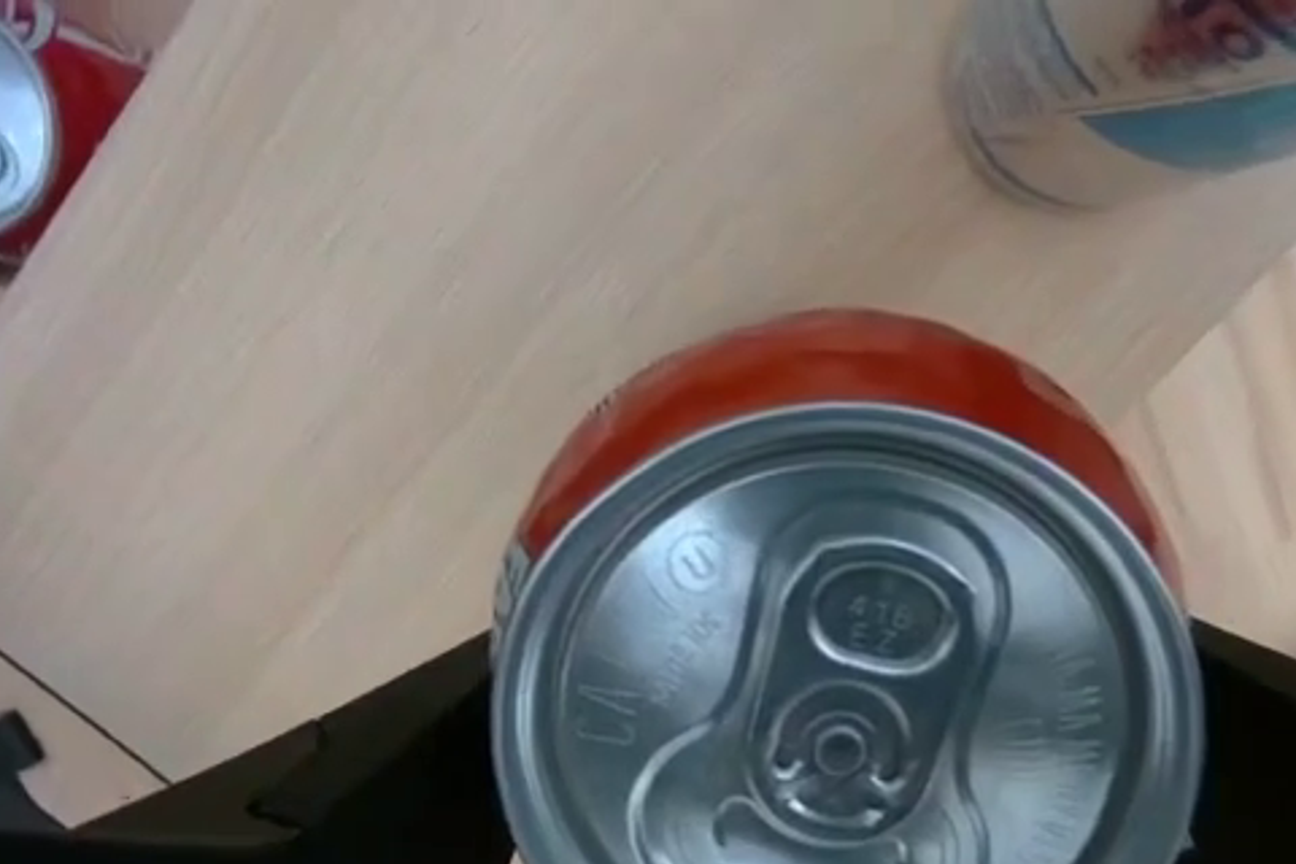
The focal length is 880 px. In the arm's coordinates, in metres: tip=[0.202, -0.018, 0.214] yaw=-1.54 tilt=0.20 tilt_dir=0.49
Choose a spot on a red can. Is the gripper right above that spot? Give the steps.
Red can: pixel (25, 85)
Spot straight below the gripper: (854, 640)
Error right in the image ≈ -0.194 m
Error up in the image ≈ 0.096 m
Image right, in the arm's axes = (cos(yaw), sin(yaw)) = (cos(-1.54), sin(-1.54)) = (0.031, -1.000)
Image up, in the arm's axes = (-sin(yaw), cos(yaw)) = (1.000, 0.031)
Move = error right × image right + error up × image up = -0.194 × (0.031, -1.000) + 0.096 × (1.000, 0.031) = (0.090, 0.197) m
Goal = tip + move = (0.202, -0.018) + (0.090, 0.197) = (0.292, 0.179) m
Length of the move = √(0.090² + 0.197²) = 0.217 m
Lined up (within 0.02 m)? 0.217 ≥ 0.02, so no
